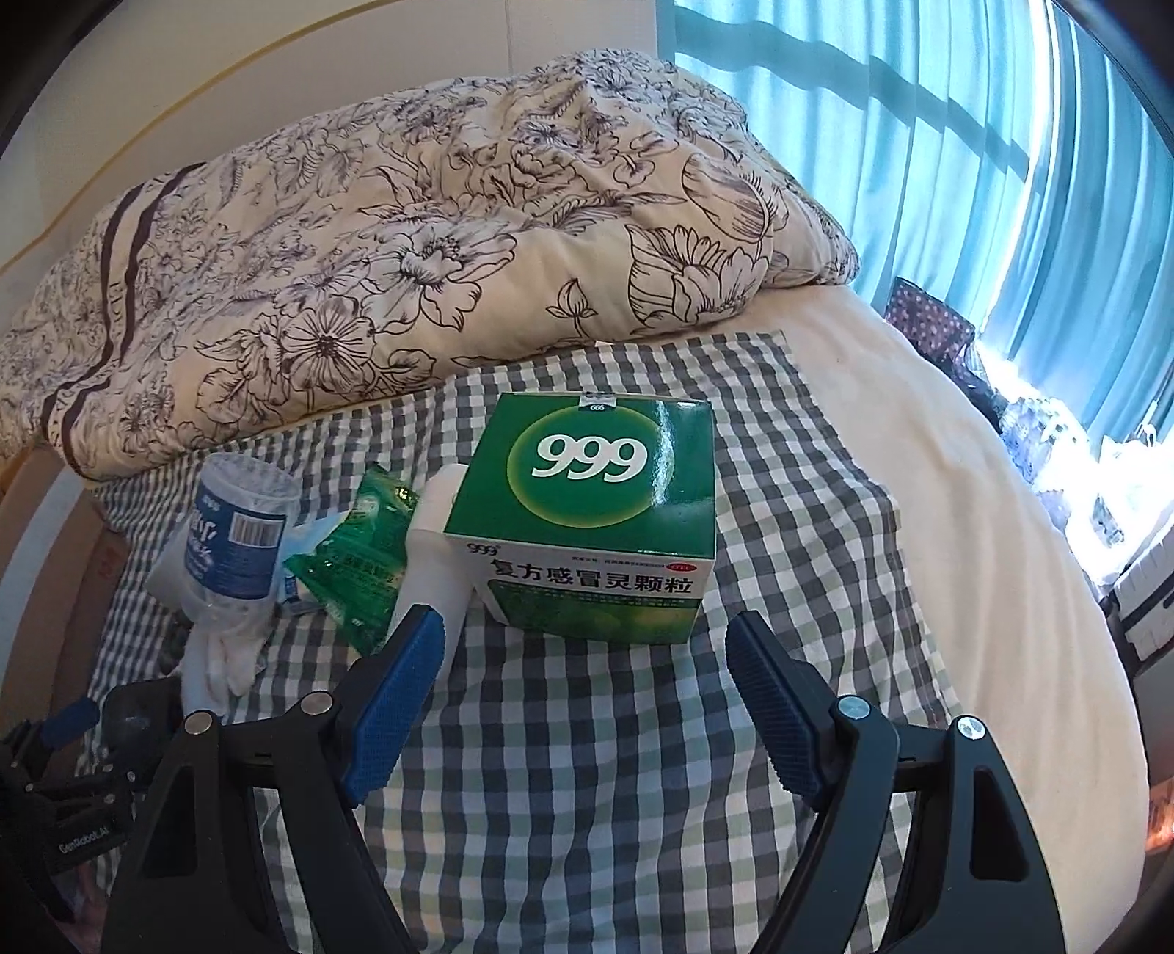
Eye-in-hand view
The cloth at 577,796 is the target; the vertical direction the green medicine box at 580,521 needs to travel in the image is down.
direction to move the green packet to reach the cloth at 577,796, left or right: right
Since the green medicine box at 580,521 won't move, the green packet must go to the right in the image to meet it.
